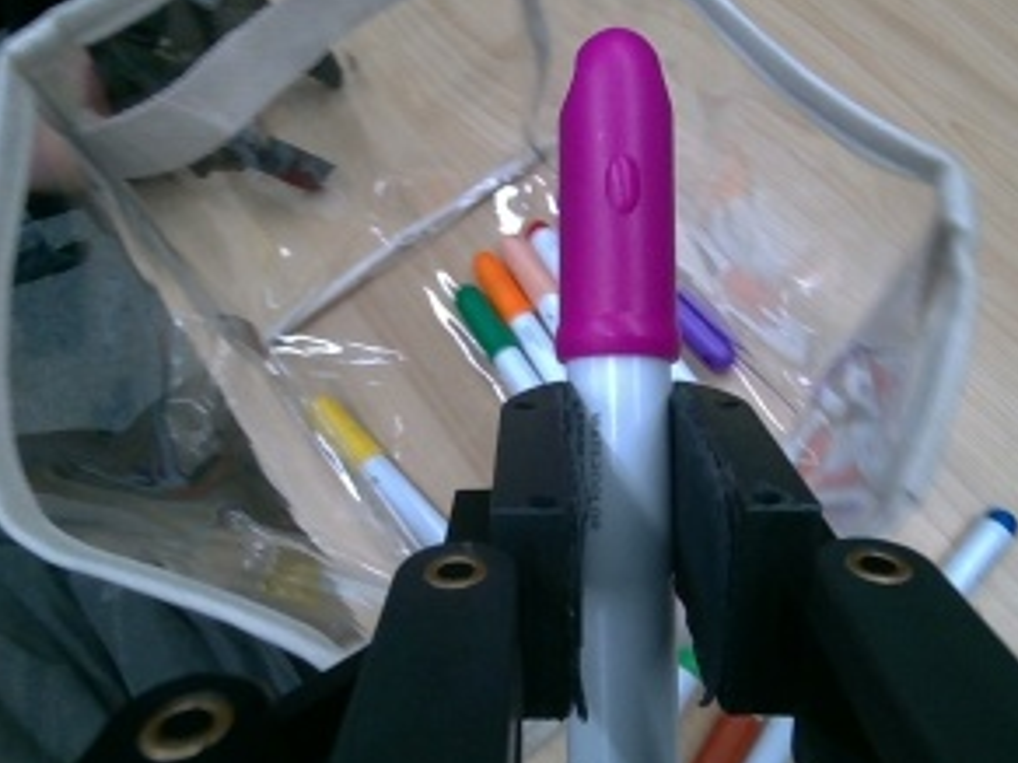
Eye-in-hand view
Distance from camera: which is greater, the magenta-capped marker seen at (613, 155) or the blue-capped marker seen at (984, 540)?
the blue-capped marker
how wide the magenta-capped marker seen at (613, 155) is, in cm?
1.8 centimetres
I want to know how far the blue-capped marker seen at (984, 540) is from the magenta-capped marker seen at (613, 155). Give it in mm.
291 millimetres
